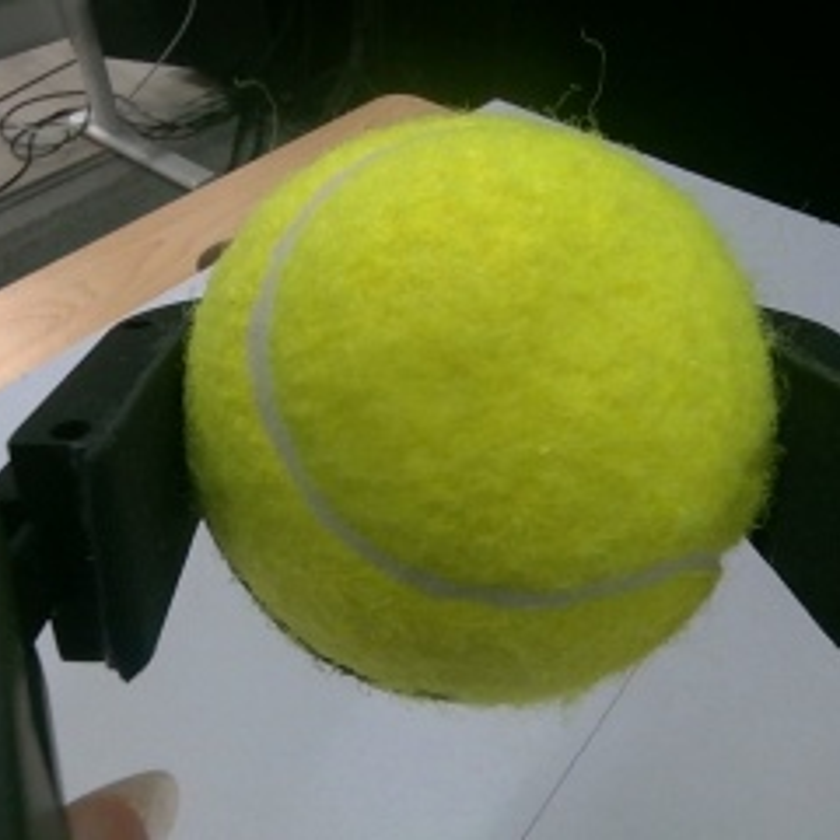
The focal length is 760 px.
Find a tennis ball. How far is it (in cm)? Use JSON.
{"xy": [481, 379], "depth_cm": 7.7}
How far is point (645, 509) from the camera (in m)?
0.079
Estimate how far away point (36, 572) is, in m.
0.078
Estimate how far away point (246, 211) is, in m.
0.510
